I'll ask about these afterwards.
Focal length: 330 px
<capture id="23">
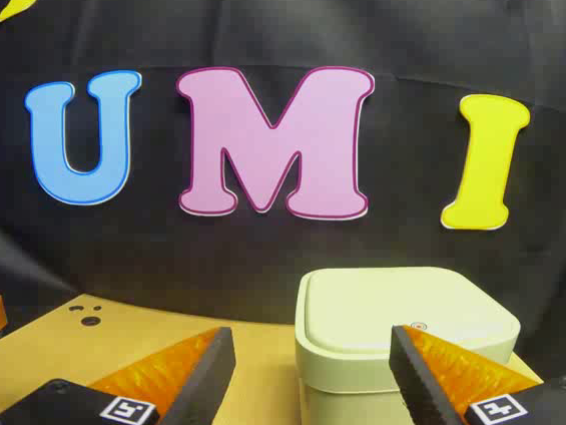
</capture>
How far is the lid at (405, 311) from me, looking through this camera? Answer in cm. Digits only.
26.9
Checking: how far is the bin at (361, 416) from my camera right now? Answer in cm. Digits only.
22.3
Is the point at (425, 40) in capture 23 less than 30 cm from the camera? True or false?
False.
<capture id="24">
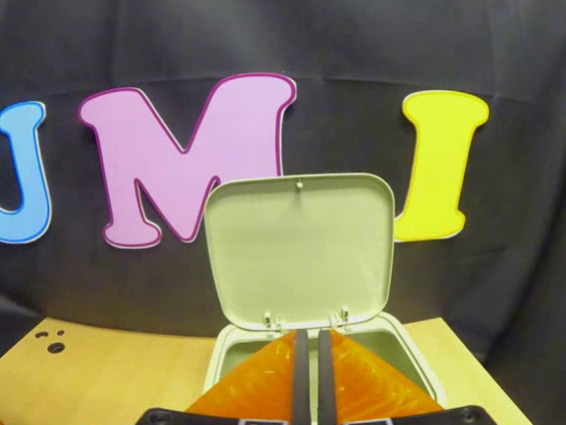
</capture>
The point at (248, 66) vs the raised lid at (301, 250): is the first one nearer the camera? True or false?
False.
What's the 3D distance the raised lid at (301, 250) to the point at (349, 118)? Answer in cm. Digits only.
25.7
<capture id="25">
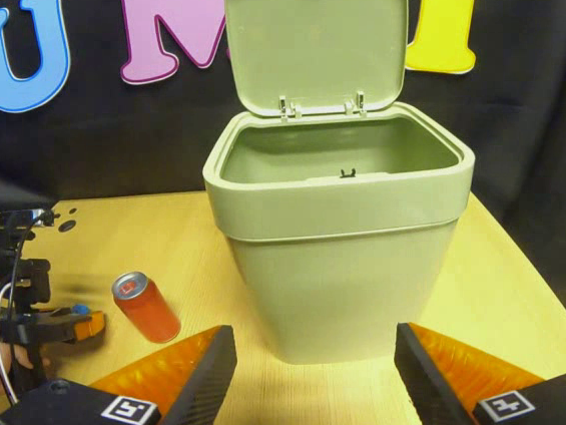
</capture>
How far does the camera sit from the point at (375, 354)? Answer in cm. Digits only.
34.1
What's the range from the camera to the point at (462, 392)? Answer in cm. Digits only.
7.7
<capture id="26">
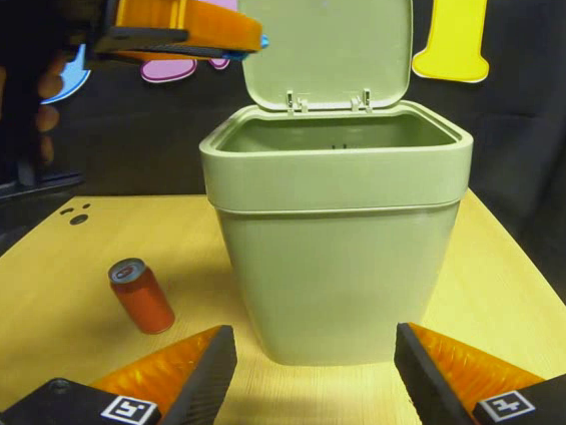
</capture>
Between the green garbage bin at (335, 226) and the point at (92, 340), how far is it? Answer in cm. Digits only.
42.3
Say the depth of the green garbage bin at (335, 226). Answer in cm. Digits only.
20.5
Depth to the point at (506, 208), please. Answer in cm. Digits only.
64.5
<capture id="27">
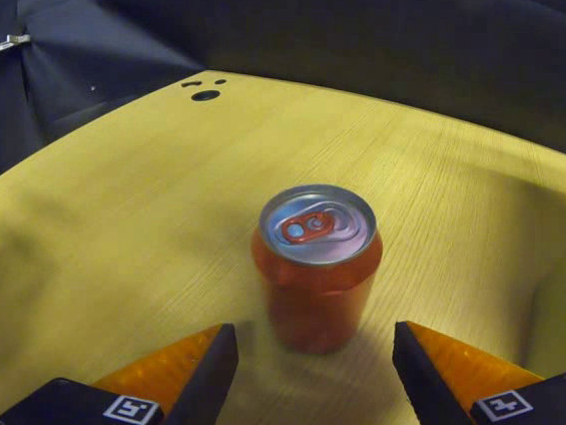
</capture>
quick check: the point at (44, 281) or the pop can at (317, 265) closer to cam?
pop can at (317, 265)
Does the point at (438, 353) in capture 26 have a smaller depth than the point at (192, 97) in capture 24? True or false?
True.
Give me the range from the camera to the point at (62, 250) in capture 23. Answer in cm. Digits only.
68.1
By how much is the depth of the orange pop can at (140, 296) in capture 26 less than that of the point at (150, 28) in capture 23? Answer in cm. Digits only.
12.8
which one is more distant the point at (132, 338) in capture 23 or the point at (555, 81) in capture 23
point at (132, 338) in capture 23
